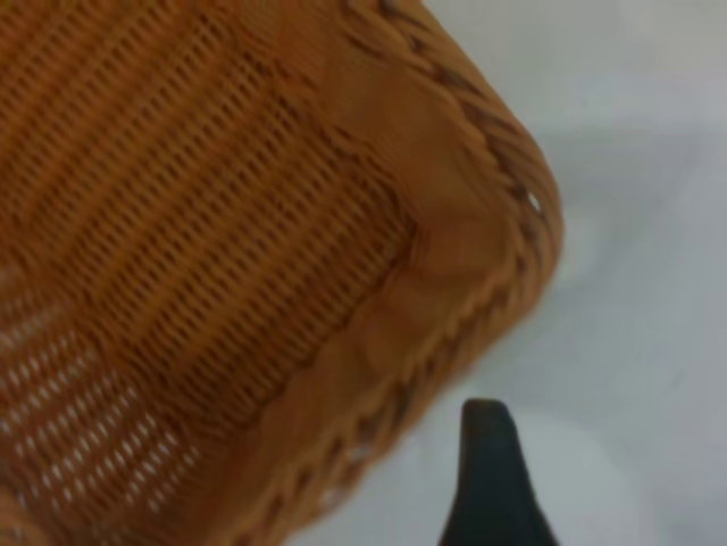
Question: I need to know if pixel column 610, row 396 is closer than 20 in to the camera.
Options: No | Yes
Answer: Yes

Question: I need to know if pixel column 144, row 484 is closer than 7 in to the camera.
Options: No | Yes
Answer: No

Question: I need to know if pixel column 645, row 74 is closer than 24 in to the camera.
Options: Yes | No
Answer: Yes

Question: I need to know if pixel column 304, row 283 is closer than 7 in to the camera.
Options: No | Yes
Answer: No

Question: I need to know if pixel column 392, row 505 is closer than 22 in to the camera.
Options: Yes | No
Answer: Yes

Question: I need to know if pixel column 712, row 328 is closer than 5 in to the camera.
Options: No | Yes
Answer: No

